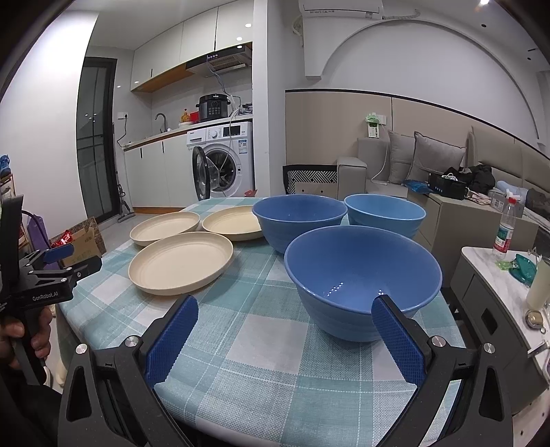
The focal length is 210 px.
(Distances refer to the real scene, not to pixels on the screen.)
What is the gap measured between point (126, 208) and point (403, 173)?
3049mm

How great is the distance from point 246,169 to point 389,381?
1639 millimetres

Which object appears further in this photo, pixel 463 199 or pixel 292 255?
pixel 463 199

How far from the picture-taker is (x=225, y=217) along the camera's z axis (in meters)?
0.55

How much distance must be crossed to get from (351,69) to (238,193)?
1633 mm

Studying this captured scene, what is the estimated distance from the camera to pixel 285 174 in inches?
79.00

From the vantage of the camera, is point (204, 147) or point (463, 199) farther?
point (204, 147)

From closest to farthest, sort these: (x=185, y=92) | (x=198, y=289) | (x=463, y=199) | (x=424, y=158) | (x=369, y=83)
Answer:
(x=198, y=289) < (x=463, y=199) < (x=424, y=158) < (x=369, y=83) < (x=185, y=92)

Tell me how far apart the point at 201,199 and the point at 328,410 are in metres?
1.70

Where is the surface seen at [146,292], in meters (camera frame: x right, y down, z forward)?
(-0.204, 0.079, 0.254)

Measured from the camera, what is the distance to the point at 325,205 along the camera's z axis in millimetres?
419

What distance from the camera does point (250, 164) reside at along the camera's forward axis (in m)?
1.58

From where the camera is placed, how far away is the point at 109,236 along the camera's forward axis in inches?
63.85

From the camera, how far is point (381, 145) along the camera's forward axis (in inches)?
63.39

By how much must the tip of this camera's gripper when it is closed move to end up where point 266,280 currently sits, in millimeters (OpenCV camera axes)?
(-29, 29, 187)

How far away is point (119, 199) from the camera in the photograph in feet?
6.57

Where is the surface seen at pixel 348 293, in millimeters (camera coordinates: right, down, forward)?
(83, 72, 259)

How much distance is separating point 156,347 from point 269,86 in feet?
5.75

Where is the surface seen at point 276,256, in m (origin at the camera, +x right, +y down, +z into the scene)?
(-0.015, 0.033, 0.383)

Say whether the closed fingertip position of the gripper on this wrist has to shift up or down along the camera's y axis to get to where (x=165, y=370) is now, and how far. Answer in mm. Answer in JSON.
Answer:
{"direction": "down", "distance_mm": 19}

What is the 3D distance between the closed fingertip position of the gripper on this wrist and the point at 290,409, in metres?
0.11

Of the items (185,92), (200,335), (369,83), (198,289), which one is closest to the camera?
(200,335)

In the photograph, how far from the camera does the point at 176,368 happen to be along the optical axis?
0.547 feet

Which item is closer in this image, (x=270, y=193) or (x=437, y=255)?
(x=437, y=255)

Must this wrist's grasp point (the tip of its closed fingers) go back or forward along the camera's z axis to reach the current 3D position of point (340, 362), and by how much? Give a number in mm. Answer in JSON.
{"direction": "forward", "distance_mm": 52}

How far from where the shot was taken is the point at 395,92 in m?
1.46

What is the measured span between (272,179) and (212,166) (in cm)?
49.4
